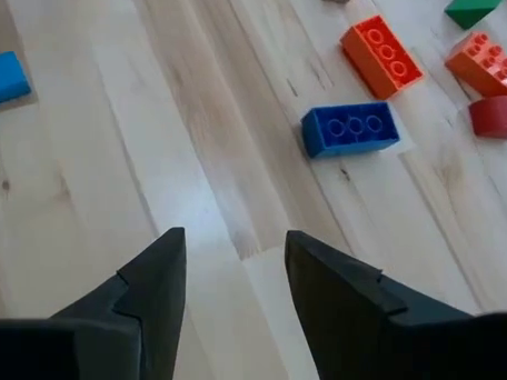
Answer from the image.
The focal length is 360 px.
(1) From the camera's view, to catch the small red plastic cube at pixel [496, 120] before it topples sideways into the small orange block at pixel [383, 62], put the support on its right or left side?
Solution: left
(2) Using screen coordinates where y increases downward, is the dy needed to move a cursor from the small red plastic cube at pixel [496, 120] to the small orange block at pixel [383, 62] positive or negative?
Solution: negative
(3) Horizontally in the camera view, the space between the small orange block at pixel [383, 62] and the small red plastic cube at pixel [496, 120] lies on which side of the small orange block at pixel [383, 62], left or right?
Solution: right
